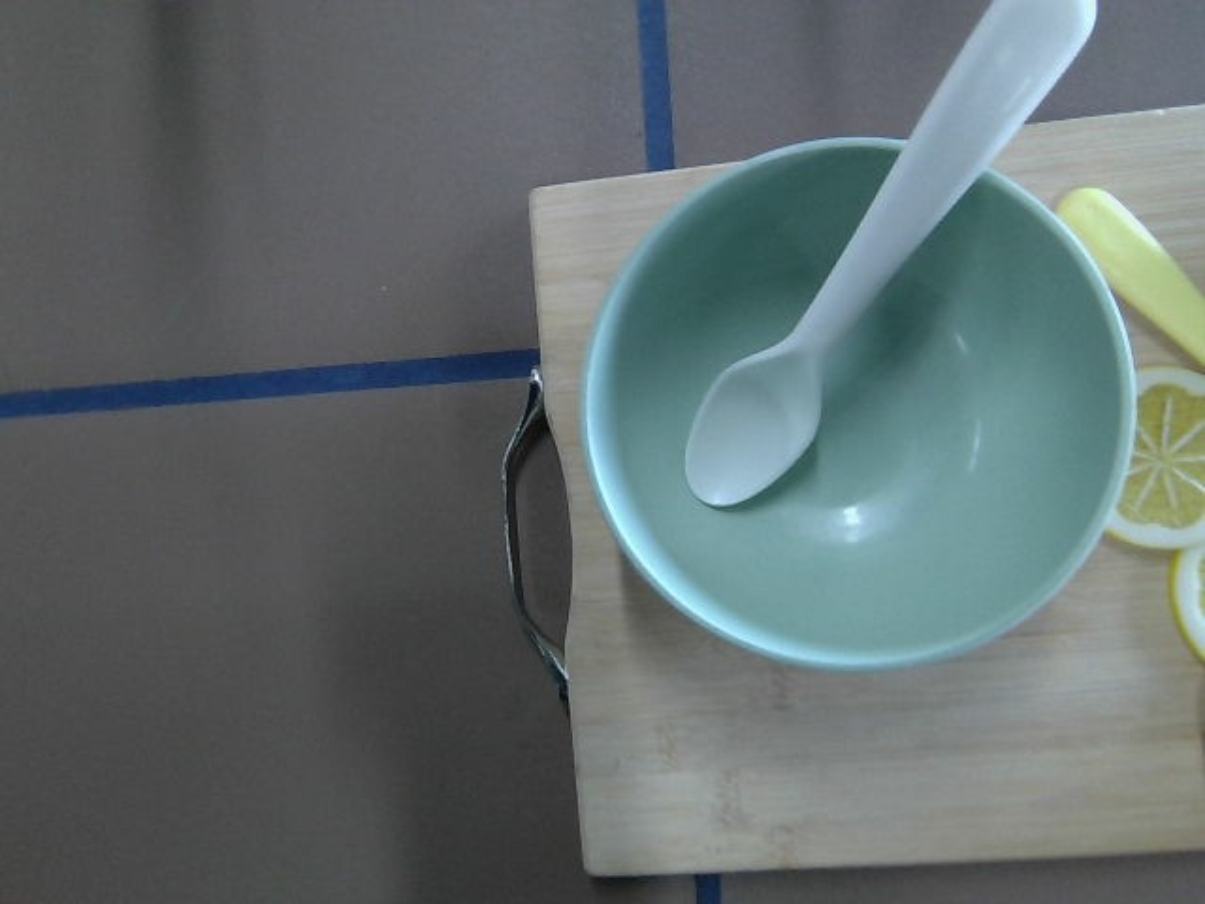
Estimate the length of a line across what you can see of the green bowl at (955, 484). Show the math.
True size ≈ 13.6 cm
Opposite edges: (597, 323), (1118, 490)
Apparent size = √((1118 - 597)² + (490 - 323)²) = 547 px
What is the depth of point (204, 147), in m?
0.336
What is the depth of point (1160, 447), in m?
0.279
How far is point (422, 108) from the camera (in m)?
0.328
